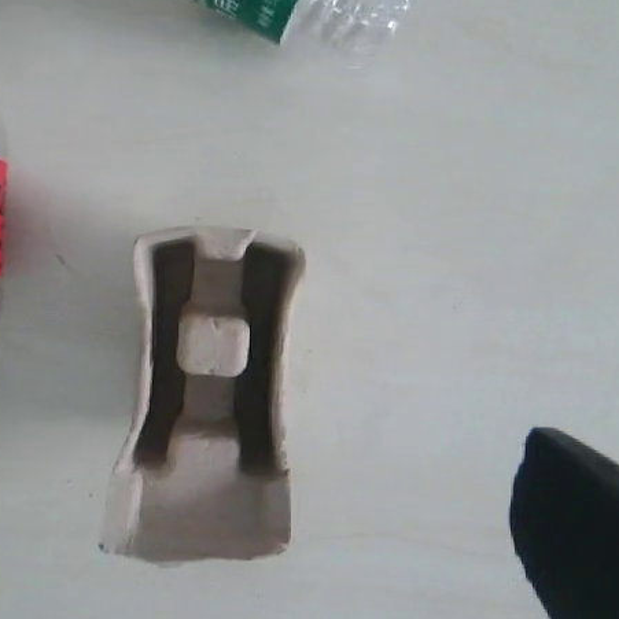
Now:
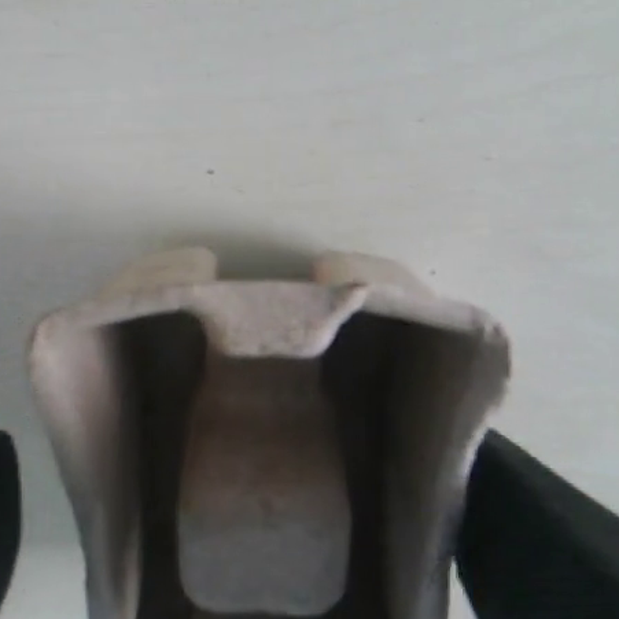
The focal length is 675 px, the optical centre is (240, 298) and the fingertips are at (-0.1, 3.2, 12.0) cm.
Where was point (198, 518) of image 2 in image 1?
[188, 324]
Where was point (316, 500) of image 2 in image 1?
[236, 322]
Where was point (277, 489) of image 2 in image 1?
[221, 317]
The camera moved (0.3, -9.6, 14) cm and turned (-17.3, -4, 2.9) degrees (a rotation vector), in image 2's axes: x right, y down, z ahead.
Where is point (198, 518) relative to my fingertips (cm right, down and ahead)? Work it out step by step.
Same point in image 1: (188, 324)
Lens distortion: small
Without the rotation = (188, 324) rotated by (17.3, 4, -2.9) degrees = (231, 118)
Parallax in y = 118 − 518 = -400 px
Pixels from centre = 118 − 298 = -180 px
Depth = (focal length × move down − pixels from centre × move ahead) / parallax = (675 × (-9.6) − (-180) × 14) / (-400) = (-6480 − (-2520)) / (-400) = -3960 / (-400) = 9.9 cm
Right of the camera = (x − centre x) × depth / focal length = (198 − 240) × 9.9 / 675 = -0.6 cm
Down from the camera = (y − centre y) × depth / focal length = (518 − 298) × 9.9 / 675 = 3.2 cm
From the fingertips = (right, down, depth) − fingertips = (-0.6, 3.2, 9.9) − (-0.1, 3.2, 12.0) = (-0.5, 0.0, -2.1) cm
Between the fingers? yes
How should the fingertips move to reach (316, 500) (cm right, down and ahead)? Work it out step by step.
Same point in image 1: (236, 322)
Lens distortion: small
Without the rotation = (236, 322) rotated by (17.3, 4, -2.9) degrees = (280, 113)
Parallax in y = 113 − 500 = -387 px
Pixels from centre = 113 − 298 = -185 px
Depth = (focal length × move down − pixels from centre × move ahead) / parallax = (675 × (-9.6) − (-185) × 14) / (-387) = (-6480 − (-2590)) / (-387) = -3890 / (-387) = 10.1 cm
Right of the camera = (x − centre x) × depth / focal length = (316 − 240) × 10.1 / 675 = 1.1 cm
Down from the camera = (y − centre y) × depth / focal length = (500 − 298) × 10.1 / 675 = 3.0 cm
From the fingertips = (right, down, depth) − fingertips = (1.1, 3.0, 10.1) − (-0.1, 3.2, 12.0) = (1.2, -0.2, -1.9) cm
Between the fingers? yes
